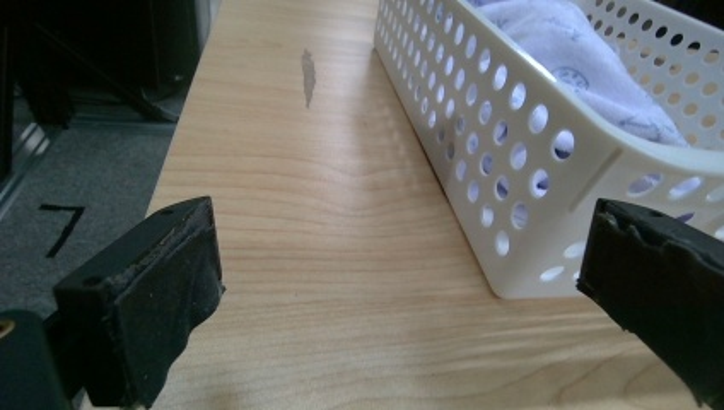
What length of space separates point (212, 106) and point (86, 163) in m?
1.10

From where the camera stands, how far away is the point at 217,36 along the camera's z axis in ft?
0.93

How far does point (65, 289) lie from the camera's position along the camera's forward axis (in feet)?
0.17

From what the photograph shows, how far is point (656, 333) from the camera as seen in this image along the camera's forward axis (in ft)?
0.23

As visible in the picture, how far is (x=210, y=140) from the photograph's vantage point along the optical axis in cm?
18.9

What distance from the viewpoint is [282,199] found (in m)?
0.17

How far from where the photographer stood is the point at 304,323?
0.417 feet

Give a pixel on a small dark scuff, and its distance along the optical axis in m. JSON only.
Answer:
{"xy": [308, 77], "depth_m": 0.263}

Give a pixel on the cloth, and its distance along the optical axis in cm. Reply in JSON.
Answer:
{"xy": [579, 52], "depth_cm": 19.7}

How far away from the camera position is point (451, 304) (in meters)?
0.14

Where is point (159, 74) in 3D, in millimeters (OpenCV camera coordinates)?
(-649, -421, 1188)

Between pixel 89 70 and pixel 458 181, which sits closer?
pixel 458 181

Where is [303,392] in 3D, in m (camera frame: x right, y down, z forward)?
(-0.017, 0.057, 0.111)

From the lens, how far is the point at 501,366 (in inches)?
5.09

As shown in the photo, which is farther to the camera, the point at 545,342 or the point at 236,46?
the point at 236,46

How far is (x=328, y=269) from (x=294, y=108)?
122 mm

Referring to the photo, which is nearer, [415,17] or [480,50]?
[480,50]

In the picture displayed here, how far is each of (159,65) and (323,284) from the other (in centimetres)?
129.6
